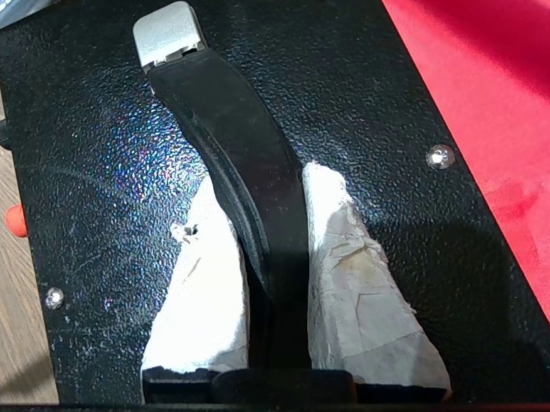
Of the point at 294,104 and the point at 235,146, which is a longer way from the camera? the point at 294,104
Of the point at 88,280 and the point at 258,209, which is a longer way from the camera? the point at 88,280
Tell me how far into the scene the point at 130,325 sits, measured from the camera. 15.0cm
